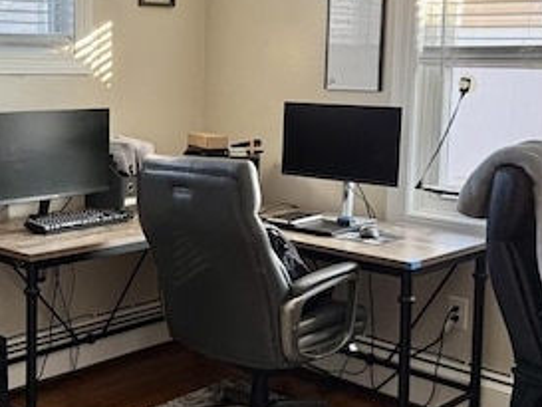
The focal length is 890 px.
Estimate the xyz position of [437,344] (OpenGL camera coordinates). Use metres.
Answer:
(0.65, -0.56, -3.74)

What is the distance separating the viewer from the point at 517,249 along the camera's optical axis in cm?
237

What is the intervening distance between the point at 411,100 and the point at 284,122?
0.51 meters

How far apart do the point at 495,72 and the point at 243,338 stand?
4.69ft

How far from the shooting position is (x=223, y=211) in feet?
9.14

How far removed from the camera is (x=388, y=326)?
390 cm

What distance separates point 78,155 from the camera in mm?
3507

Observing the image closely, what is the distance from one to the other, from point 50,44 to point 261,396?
1.64 metres

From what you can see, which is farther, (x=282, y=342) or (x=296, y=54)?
(x=296, y=54)

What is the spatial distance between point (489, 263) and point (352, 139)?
1238 millimetres

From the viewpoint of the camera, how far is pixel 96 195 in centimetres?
365

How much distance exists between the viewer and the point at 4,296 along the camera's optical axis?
3.54m

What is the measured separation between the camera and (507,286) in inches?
93.8

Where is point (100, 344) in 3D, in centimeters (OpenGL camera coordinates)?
(-77, -64, -398)

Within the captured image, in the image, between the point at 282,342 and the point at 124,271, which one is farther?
the point at 124,271

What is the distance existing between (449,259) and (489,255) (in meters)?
0.80

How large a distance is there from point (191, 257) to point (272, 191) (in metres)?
1.26

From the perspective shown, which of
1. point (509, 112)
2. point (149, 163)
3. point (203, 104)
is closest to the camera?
point (149, 163)

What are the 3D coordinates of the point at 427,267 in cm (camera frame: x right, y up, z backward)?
(52, -21, -311)

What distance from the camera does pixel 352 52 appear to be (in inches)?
150

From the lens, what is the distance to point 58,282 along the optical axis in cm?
375

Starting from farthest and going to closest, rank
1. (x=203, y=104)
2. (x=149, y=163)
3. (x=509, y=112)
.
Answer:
1. (x=203, y=104)
2. (x=509, y=112)
3. (x=149, y=163)

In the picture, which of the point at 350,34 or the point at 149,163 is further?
the point at 350,34
